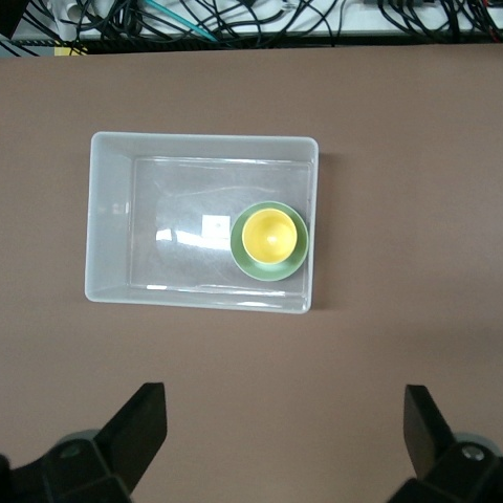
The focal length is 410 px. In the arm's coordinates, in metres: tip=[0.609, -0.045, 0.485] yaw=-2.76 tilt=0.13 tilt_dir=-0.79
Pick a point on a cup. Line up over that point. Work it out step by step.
Cup: pixel (270, 234)
Where the gripper would land: (320, 305)
Error right in the image: about -0.068 m
Error up in the image: about 0.108 m
Image right, in the arm's axes = (cos(yaw), sin(yaw)) = (cos(-2.76), sin(-2.76)) = (-0.928, -0.372)
Image up, in the arm's axes = (-sin(yaw), cos(yaw)) = (0.372, -0.928)
Move = error right * image right + error up * image up = -0.068 * (-0.928, -0.372) + 0.108 * (0.372, -0.928) = (0.103, -0.075) m
Goal = tip + move = (0.609, -0.045) + (0.103, -0.075) = (0.712, -0.120) m
Length of the move = sqrt(0.103^2 + (-0.075)^2) = 0.127 m
Already lined up (within 0.02 m)? 0.127 >= 0.02, so no
